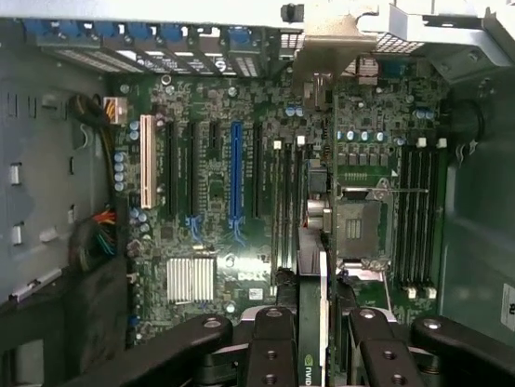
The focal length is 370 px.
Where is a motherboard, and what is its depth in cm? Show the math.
Position in the image: (217, 159)
Opposite edges: (129, 210), (442, 194)
Size in the image = sqrt((442 - 129)**2 + (210 - 194)**2) = 313 px
Physical size ~ 30.5 cm
Depth = focal length * physical size / size in the image = 370 * 30.5 / 313 = 36.1 cm
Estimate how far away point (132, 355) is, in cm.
8.3
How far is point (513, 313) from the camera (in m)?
0.247
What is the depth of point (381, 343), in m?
0.089
